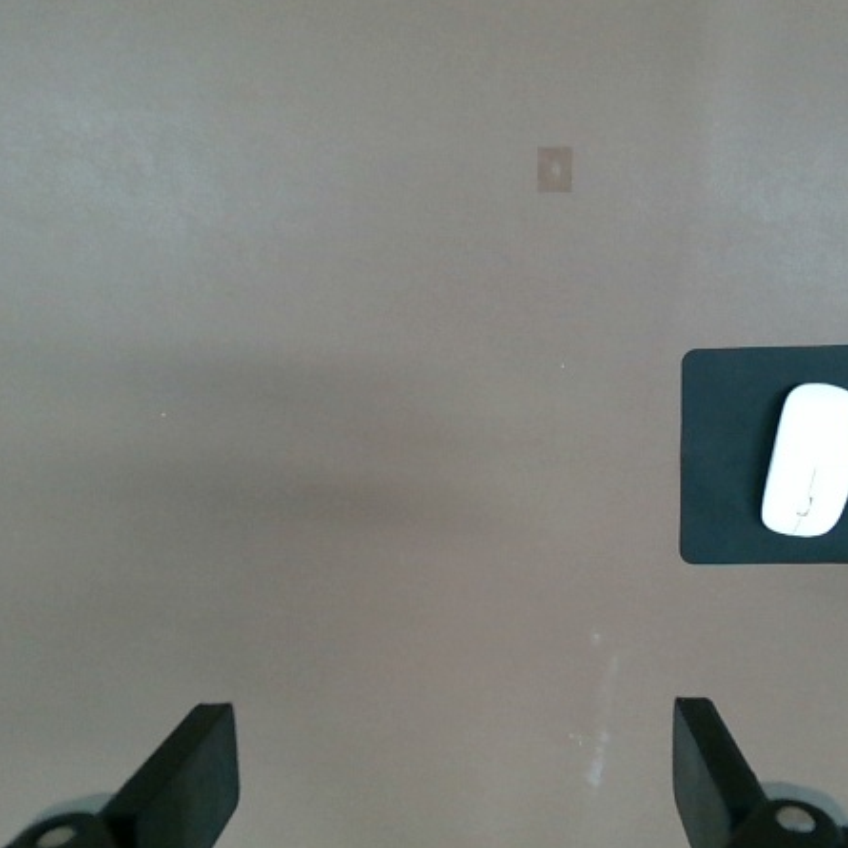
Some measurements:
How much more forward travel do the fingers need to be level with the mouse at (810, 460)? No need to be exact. Approximately 14 in.
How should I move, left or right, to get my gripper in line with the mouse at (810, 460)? That's right.
